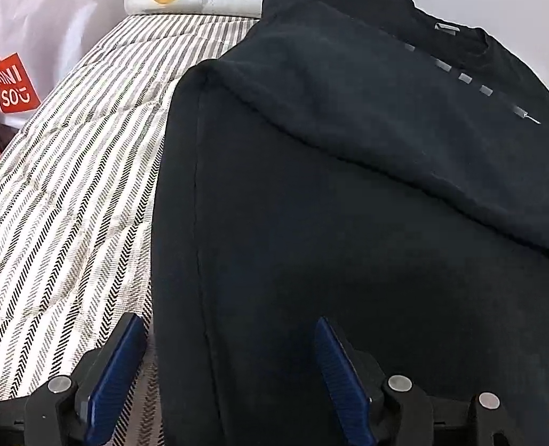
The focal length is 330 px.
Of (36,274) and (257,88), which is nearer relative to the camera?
(36,274)

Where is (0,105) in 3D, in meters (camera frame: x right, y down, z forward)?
(-0.380, -0.175, 0.319)

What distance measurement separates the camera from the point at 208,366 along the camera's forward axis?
0.334 ft

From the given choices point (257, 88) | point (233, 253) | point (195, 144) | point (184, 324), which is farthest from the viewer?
point (257, 88)

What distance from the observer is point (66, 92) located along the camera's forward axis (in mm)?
208

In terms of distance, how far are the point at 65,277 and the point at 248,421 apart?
0.096m

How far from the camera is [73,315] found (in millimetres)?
110

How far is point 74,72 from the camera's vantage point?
0.231m

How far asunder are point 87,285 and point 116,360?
52mm

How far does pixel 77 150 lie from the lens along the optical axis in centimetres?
16.9

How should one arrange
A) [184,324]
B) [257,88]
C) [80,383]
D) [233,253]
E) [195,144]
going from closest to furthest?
[80,383] → [184,324] → [233,253] → [195,144] → [257,88]

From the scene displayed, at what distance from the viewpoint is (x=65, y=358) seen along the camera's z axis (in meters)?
0.098

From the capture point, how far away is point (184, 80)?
0.626 ft

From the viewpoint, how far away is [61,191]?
148mm

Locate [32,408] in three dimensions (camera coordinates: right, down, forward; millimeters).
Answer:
(-55, 44, 52)

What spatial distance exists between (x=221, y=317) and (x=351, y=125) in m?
0.134

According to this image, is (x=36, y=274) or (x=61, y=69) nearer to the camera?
(x=36, y=274)

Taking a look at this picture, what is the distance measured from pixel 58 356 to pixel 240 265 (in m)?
0.082

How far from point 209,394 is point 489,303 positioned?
0.138 meters

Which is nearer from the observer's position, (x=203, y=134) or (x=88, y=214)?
(x=88, y=214)

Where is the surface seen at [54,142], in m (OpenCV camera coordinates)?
(-0.140, -0.054, 0.172)

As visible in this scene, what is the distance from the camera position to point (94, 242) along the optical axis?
134 millimetres

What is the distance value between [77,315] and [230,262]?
68 mm
